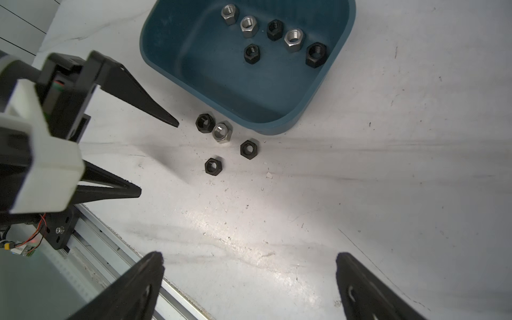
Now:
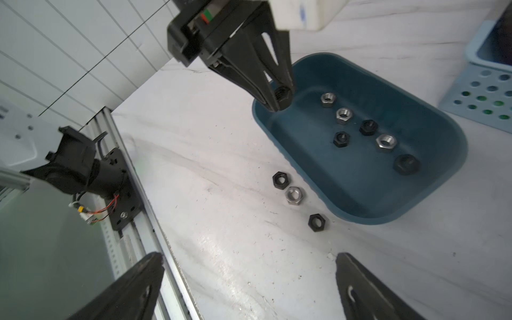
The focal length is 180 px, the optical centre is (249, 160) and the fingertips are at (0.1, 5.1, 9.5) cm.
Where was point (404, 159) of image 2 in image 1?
[313, 50]
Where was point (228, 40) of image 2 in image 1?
out of view
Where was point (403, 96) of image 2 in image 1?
out of view
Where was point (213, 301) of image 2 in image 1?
[177, 265]
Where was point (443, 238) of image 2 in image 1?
[359, 113]
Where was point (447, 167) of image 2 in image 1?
[341, 35]
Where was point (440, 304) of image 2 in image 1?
[364, 173]
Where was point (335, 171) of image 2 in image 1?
[254, 91]
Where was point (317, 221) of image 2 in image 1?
[249, 148]
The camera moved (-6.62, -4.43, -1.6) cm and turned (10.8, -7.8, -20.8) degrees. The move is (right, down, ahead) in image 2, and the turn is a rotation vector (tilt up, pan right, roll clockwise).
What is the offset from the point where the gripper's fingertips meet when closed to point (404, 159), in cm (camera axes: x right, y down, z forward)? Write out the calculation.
In image 1: (313, 50)
Lens distortion: small, but non-square pixels can throw off triangulation
Depth ≈ 24.3 cm
Right of the camera ≈ 21.1 cm
Down from the camera ≈ -0.1 cm
Offset = (right, down, depth) - fingertips = (21.1, -0.1, 24.3) - (0.1, 5.1, 9.5) = (21.0, -5.2, 14.8) cm
Between the fingers? no
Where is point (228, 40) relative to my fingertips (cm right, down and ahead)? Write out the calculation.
In image 1: out of view, so can't triangulate
Depth ≈ 14.9 cm
Right of the camera ≈ -1.7 cm
Down from the camera ≈ -9.3 cm
Offset = (right, down, depth) - fingertips = (-1.7, -9.3, 14.9) - (0.1, 5.1, 9.5) = (-1.8, -14.4, 5.4) cm
Between the fingers? no
